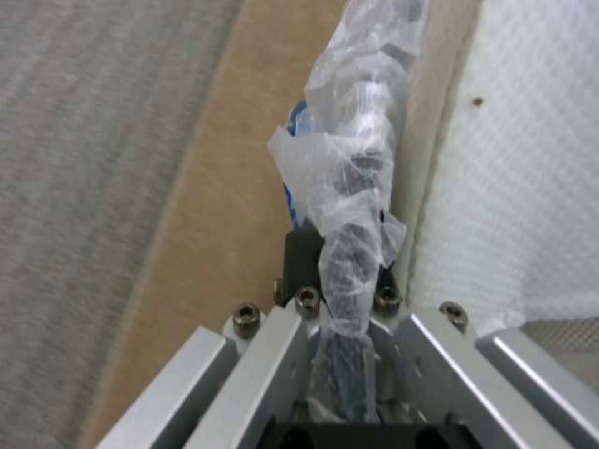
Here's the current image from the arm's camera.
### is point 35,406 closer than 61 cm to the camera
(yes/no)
Yes.

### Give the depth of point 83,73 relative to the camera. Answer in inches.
19.7

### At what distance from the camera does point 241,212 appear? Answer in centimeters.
45.6

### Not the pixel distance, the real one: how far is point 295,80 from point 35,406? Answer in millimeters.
513

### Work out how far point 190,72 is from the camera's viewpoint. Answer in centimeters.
53.6

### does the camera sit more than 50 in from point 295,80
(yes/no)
No.

